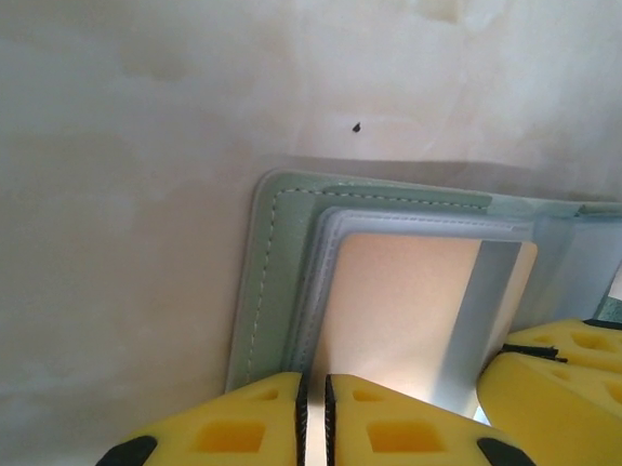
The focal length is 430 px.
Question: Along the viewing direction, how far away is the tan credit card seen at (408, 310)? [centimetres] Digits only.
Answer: 10.0

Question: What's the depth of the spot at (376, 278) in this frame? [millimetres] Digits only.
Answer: 92

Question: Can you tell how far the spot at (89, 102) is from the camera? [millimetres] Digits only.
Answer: 58

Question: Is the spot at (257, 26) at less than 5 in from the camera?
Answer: Yes.

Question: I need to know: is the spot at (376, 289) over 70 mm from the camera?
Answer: Yes.

